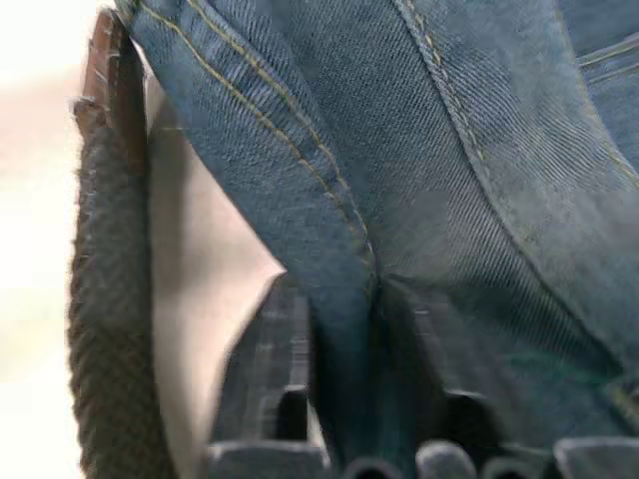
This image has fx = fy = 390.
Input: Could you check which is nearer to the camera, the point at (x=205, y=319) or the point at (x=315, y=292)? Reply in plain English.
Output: Of the point at (x=205, y=319) and the point at (x=315, y=292), the camera is closer to the point at (x=315, y=292).
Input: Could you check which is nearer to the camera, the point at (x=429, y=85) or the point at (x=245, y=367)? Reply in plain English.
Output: Of the point at (x=429, y=85) and the point at (x=245, y=367), the camera is closer to the point at (x=245, y=367).
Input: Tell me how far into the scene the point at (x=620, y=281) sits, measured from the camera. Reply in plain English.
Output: The distance from the camera to the point at (x=620, y=281) comes out to 8.6 centimetres.
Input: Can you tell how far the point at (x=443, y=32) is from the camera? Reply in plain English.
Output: The point at (x=443, y=32) is at a depth of 8.9 centimetres.
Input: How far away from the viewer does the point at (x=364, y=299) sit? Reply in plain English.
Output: Looking through the camera, the point at (x=364, y=299) is about 8.0 centimetres away.
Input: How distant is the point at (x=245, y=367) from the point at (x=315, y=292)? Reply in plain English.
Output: The distance separating the point at (x=315, y=292) and the point at (x=245, y=367) is roughly 2.2 centimetres.
